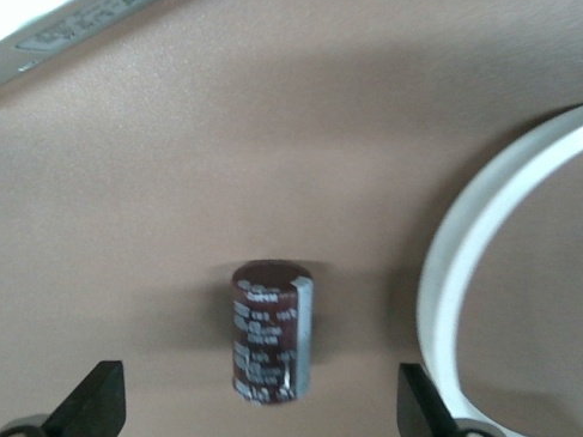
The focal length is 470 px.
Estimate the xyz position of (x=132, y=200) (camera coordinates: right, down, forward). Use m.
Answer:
(-0.061, -0.007, 0.178)

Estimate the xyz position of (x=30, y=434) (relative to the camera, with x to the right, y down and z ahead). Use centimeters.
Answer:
(-6.0, 5.0, 10.7)

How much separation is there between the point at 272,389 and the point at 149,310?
6.2 centimetres

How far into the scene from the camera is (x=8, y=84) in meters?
0.17

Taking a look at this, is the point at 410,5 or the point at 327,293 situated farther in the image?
the point at 327,293

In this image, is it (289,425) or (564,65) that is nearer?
(564,65)

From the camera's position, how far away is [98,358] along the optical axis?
19.9cm

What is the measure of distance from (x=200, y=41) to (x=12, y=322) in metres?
0.14

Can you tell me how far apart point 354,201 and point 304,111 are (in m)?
0.04

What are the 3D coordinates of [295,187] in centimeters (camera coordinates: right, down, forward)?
(0.1, -1.2, 17.6)

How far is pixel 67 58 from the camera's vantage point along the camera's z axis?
0.537ft

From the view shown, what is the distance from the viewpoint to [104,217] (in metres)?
0.18

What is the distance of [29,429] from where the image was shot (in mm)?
108

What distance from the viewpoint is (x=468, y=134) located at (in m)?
0.17

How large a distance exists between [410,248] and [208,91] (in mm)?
96

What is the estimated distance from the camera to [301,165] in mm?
173

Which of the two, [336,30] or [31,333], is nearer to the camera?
[336,30]

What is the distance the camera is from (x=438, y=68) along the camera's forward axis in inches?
6.39

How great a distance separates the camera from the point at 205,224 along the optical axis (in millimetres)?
180

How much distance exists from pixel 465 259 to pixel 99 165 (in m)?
0.14

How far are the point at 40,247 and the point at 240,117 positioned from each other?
96mm
